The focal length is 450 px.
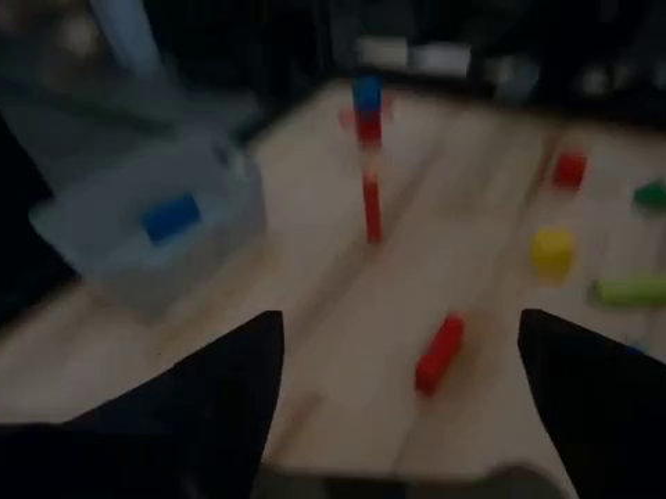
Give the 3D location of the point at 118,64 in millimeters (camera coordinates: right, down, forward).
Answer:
(-1639, -1422, 3556)

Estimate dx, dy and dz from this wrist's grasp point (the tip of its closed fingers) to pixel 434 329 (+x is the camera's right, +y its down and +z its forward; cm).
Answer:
(7.2, 5.0, 28.0)

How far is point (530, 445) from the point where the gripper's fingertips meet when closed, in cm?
26.0

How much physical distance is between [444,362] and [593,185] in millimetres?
318

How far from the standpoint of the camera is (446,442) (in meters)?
0.315

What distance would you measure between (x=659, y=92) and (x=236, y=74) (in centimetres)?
271.0

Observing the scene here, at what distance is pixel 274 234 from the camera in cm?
50.8

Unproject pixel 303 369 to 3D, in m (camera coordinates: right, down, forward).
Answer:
(-0.024, 0.100, 0.376)

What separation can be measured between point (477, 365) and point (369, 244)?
175mm

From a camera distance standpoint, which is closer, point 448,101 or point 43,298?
point 43,298

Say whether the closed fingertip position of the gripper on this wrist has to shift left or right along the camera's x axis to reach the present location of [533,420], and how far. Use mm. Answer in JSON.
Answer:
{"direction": "right", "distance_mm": 130}

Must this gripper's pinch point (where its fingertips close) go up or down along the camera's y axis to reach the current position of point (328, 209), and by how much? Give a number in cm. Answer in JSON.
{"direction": "up", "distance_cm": 6.7}

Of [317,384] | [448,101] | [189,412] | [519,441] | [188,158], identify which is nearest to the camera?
[189,412]

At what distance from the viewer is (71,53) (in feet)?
12.724

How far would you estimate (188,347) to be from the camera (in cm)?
41.0

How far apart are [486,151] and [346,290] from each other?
293 mm

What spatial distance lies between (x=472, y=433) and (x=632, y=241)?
27.2 cm

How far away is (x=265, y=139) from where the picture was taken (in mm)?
674

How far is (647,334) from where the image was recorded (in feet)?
1.164

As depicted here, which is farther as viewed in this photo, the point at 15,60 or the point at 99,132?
the point at 15,60

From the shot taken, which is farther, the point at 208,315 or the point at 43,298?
the point at 43,298

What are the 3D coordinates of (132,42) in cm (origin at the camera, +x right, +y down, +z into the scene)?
(-143.8, -149.5, 333.2)

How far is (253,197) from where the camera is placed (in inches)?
18.68

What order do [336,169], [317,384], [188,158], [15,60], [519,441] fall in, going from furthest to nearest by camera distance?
[15,60] > [336,169] > [188,158] > [317,384] > [519,441]

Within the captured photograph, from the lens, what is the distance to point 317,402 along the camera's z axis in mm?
352

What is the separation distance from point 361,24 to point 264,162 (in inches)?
128.97

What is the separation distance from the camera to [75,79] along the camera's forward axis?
342.3cm
